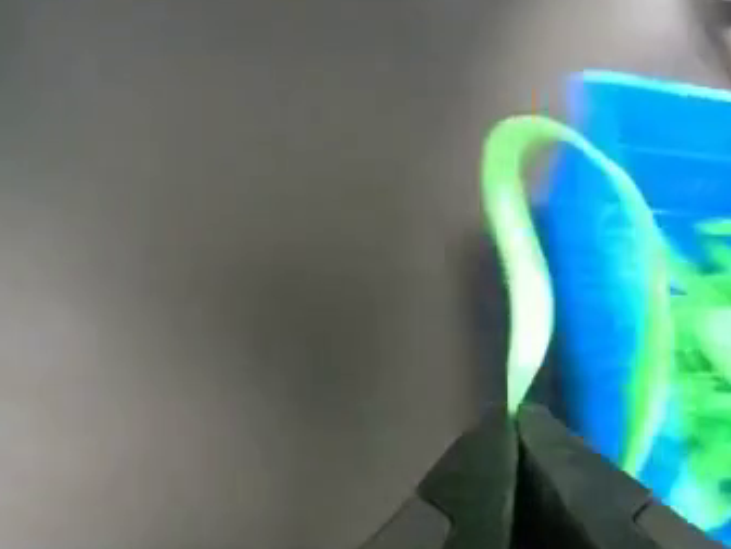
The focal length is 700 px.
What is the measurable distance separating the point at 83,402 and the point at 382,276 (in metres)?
0.095

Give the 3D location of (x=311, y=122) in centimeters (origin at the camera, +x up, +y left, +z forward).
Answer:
(5.2, 1.8, 24.9)

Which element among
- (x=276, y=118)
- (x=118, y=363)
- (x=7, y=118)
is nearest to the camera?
(x=118, y=363)

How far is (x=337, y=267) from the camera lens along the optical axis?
0.757ft

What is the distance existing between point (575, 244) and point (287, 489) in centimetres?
12.1

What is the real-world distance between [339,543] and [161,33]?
17.5cm

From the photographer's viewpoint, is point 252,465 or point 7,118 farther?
point 7,118

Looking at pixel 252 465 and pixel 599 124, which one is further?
pixel 599 124

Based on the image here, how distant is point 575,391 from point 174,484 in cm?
12.7

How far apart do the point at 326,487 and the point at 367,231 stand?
0.278 feet

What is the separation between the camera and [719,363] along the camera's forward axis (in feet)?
0.740

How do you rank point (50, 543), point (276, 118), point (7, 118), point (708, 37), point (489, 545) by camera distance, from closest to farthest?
point (489, 545), point (50, 543), point (7, 118), point (276, 118), point (708, 37)

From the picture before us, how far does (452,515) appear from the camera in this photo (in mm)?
66

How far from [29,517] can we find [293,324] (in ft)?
0.281

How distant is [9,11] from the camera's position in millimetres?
238

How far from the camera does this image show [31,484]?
0.613 ft

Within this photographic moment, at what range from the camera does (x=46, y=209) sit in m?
0.216

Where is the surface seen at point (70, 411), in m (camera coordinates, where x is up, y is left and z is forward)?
(-0.037, 0.078, 0.196)

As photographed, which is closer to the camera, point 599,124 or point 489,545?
point 489,545

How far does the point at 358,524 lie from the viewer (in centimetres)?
20.0

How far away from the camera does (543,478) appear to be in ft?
0.258

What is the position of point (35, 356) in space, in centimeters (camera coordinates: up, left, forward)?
(-2.3, 8.8, 20.0)

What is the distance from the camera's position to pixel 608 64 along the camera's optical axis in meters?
0.298
